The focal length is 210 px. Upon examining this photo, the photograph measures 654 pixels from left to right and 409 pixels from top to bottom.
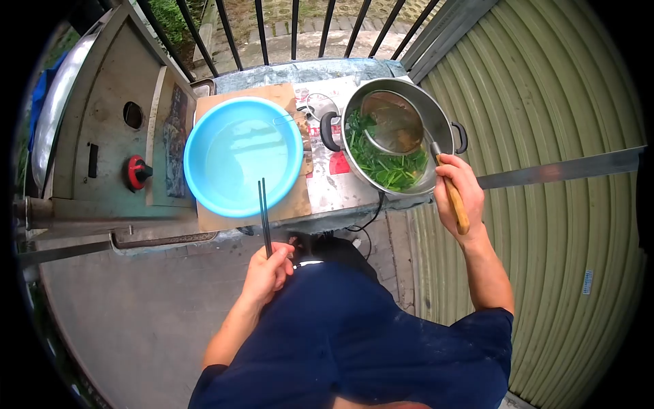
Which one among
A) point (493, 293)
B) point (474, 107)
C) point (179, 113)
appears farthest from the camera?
point (474, 107)

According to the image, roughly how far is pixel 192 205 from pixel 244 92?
0.432m

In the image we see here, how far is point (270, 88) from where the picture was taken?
0.642m

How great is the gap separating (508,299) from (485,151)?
68.5cm

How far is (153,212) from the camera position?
1.116 feet

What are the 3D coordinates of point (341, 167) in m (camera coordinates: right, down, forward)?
(0.026, -0.107, 0.686)

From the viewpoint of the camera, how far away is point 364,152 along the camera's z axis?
578 millimetres

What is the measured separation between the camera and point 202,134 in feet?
1.646

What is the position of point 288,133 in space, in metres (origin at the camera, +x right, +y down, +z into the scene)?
(-0.126, -0.187, 0.561)

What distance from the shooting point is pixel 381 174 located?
58.3 centimetres

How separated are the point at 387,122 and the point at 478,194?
1.327 feet

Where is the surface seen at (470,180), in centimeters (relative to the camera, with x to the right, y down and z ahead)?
(21.4, -3.1, 27.8)

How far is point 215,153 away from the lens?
0.582 metres

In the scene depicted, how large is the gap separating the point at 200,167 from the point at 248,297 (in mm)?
423

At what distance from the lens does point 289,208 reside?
641 mm

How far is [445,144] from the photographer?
54.7 centimetres

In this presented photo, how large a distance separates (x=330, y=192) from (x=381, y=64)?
0.592 m

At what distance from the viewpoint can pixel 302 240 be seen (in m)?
1.416

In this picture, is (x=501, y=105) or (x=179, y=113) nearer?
(x=179, y=113)

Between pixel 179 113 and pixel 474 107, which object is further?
pixel 474 107

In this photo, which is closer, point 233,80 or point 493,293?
point 493,293

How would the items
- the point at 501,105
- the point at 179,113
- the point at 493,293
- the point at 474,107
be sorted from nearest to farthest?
the point at 493,293
the point at 179,113
the point at 501,105
the point at 474,107

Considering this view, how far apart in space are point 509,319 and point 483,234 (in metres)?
0.197
